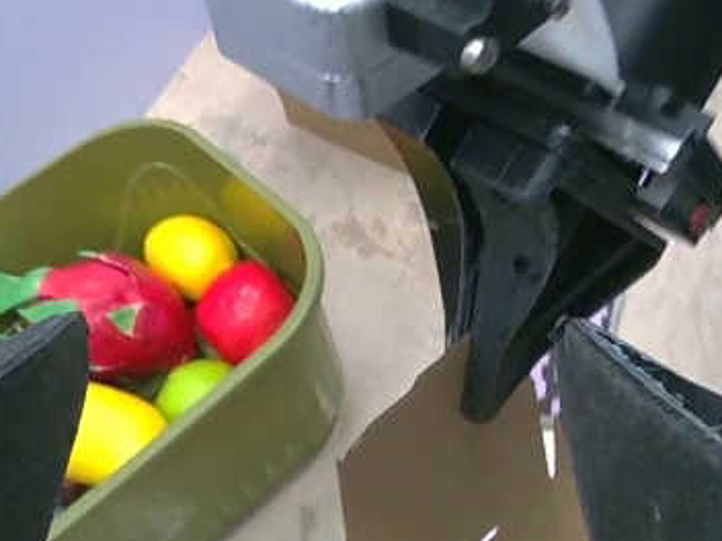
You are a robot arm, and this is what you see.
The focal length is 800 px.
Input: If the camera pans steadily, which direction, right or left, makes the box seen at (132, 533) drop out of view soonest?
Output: Right.
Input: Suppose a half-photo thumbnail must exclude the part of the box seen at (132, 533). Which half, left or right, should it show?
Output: Right.
